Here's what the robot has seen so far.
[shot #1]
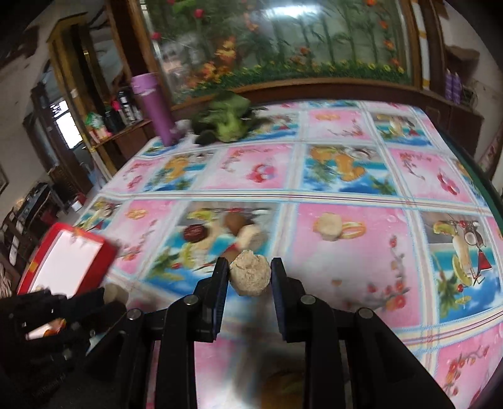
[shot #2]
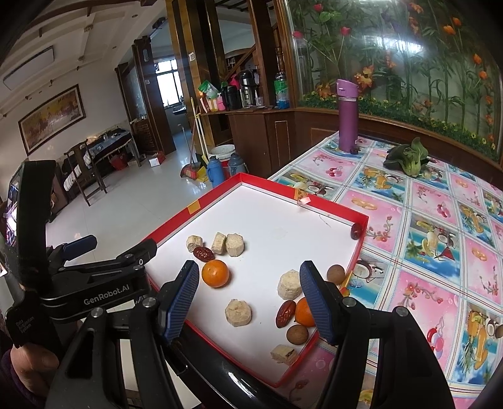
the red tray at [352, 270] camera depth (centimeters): 19.1
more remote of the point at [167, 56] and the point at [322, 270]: point at [167, 56]
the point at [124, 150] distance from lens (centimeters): 320.3
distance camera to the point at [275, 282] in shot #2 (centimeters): 22.2
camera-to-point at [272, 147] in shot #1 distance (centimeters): 31.6
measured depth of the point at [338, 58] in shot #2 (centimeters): 92.7
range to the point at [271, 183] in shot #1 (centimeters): 24.4
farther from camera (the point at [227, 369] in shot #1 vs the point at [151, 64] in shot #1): point at [151, 64] in shot #1
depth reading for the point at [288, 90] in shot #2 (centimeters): 126.3
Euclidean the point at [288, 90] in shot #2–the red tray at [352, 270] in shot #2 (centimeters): 148.9
